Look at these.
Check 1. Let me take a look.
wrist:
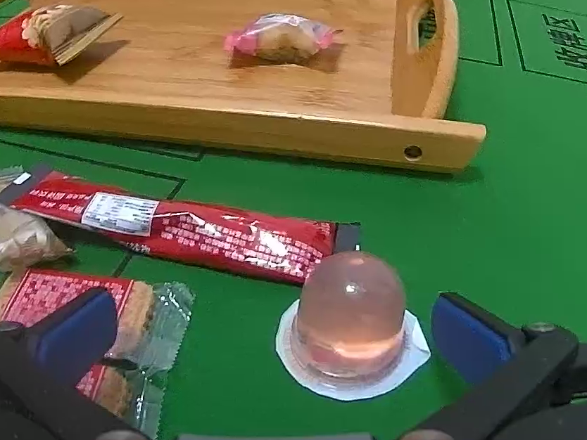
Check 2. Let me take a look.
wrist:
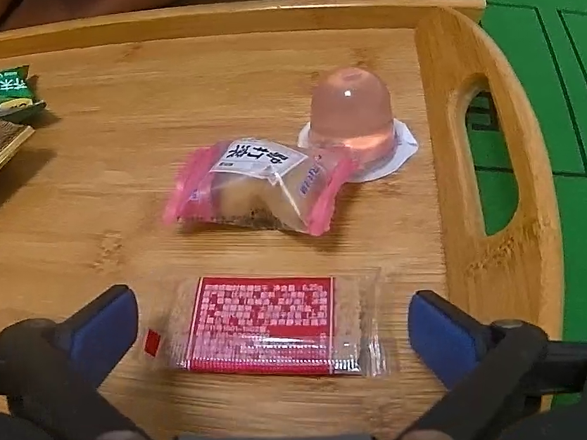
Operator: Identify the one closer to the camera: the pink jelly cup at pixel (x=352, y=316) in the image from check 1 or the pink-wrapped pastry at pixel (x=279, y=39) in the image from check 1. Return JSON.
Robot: {"value": "pink jelly cup"}
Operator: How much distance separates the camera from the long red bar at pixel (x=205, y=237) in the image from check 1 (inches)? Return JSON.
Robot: {"value_in": 7.8}
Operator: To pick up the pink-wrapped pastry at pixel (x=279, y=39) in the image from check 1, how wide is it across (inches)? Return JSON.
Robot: {"value_in": 1.2}
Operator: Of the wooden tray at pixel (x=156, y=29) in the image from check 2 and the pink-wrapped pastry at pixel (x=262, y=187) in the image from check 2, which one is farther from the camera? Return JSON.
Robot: {"value": "wooden tray"}
